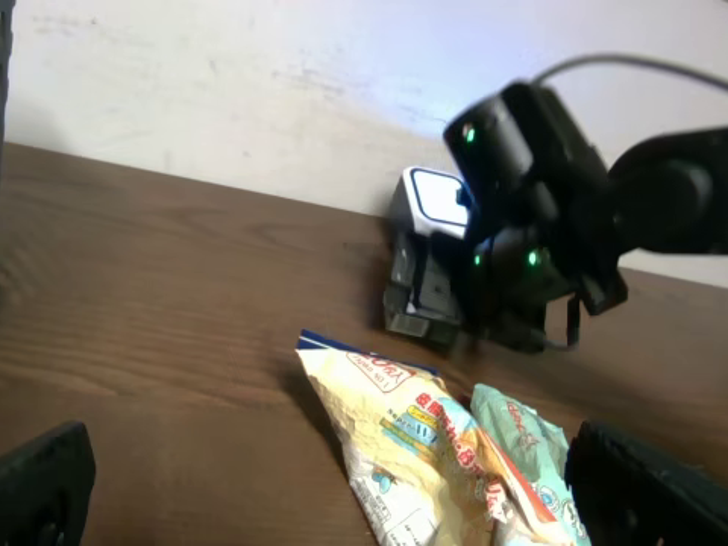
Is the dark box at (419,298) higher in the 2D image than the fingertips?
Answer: Yes.
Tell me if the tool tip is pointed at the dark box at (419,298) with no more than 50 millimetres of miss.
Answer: no
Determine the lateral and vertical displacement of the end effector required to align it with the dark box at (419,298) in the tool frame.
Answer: To line the gripper up with the dark box at (419,298) in its own frame, it should move 0.068 metres to the right and 0.104 metres down.
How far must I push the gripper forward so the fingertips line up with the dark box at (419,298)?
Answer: The fingertips would draw even with the dark box at (419,298) after a forward move of 0.248 metres.
